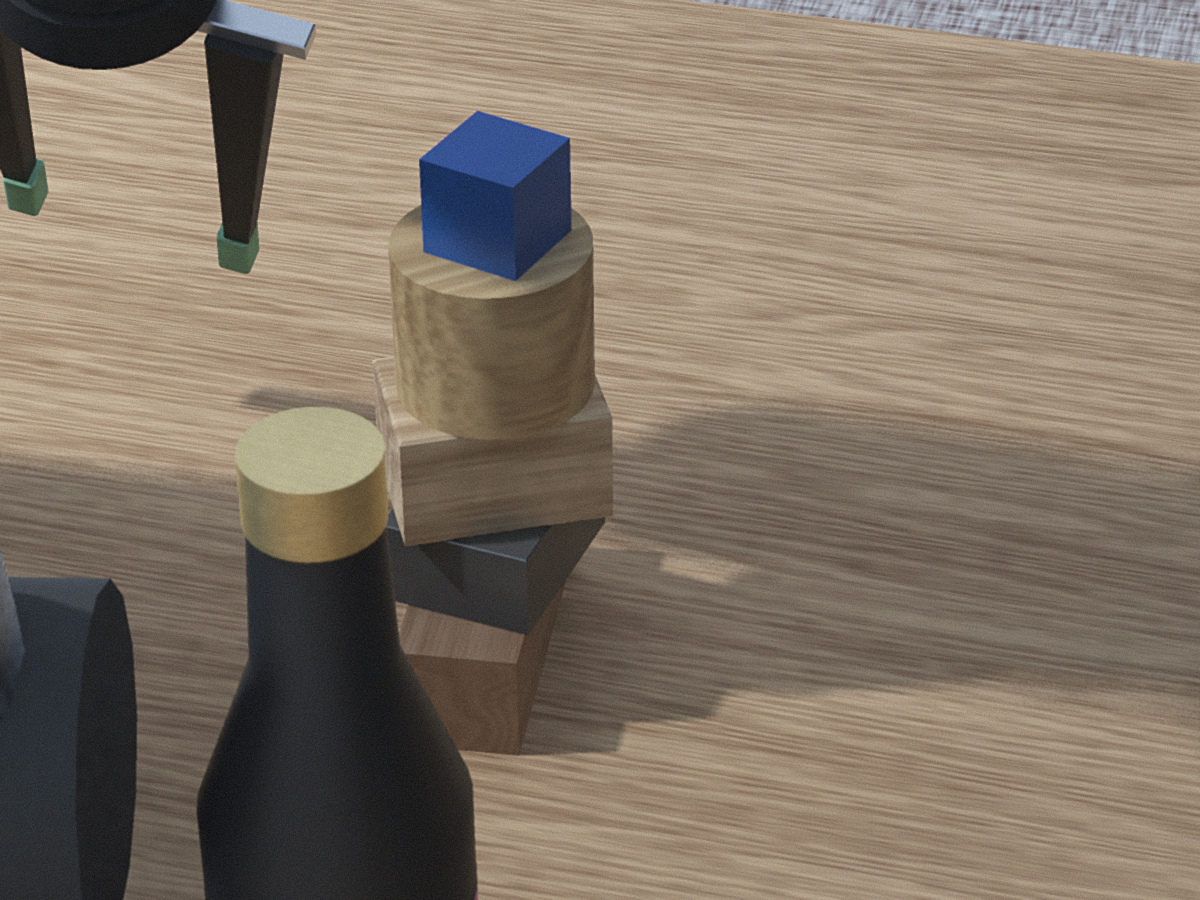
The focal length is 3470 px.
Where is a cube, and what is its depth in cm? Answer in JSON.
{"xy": [496, 195], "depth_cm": 89.9}
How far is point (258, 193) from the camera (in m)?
1.011
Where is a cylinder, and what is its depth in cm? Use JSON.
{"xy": [492, 337], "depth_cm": 91.3}
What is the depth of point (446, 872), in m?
0.741
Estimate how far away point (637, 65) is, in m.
1.288
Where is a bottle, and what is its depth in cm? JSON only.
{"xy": [328, 693], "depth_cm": 71.4}
